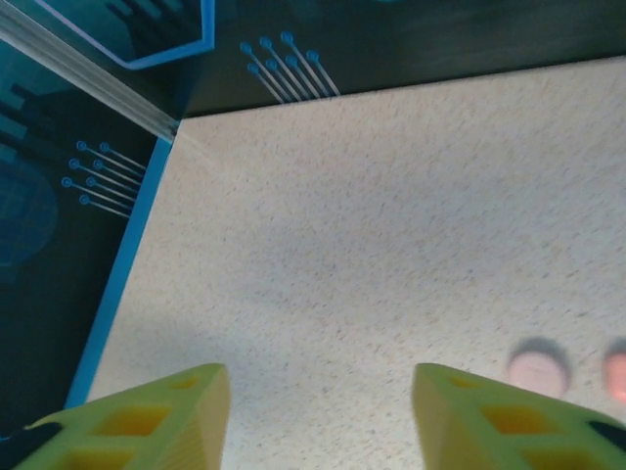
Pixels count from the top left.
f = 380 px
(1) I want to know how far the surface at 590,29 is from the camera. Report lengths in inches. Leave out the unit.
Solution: 15.6
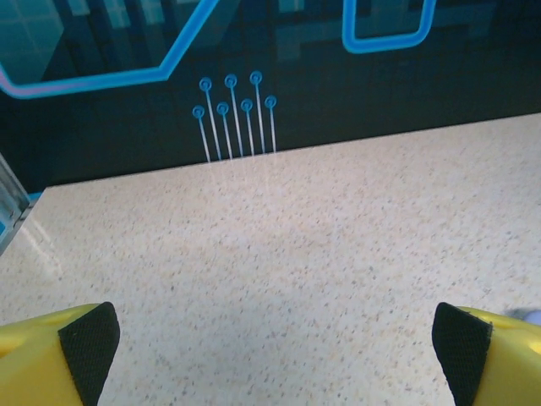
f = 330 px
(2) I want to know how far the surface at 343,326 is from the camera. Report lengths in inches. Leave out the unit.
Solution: 11.8
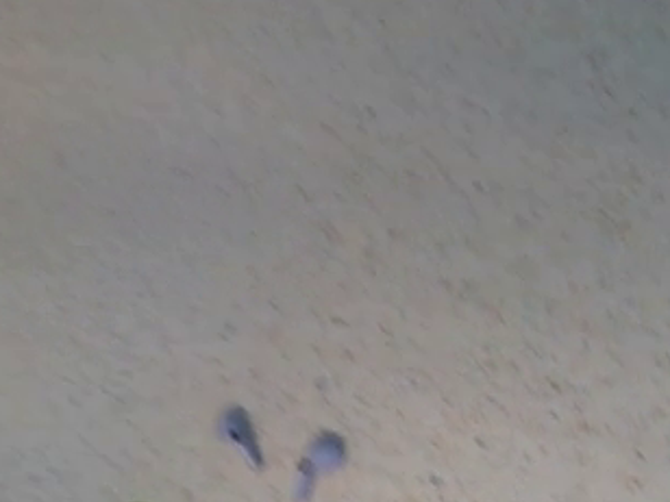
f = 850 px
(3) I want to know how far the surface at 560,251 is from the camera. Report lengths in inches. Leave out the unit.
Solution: 16.1
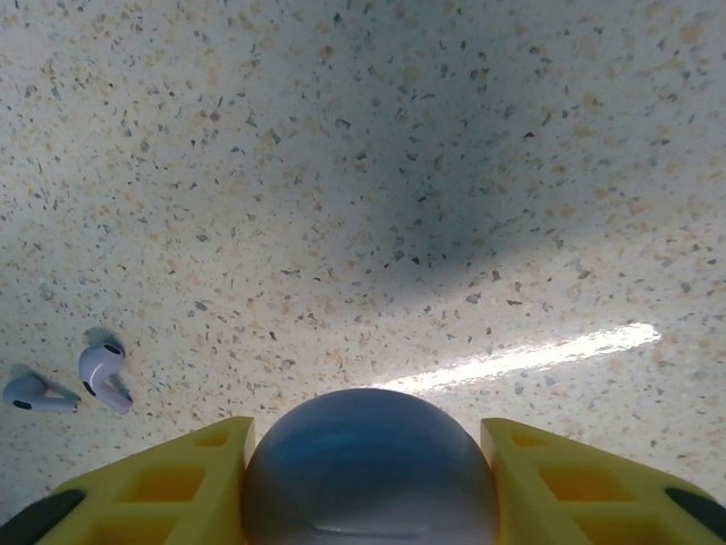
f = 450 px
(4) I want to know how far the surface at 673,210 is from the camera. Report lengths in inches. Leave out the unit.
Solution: 4.5
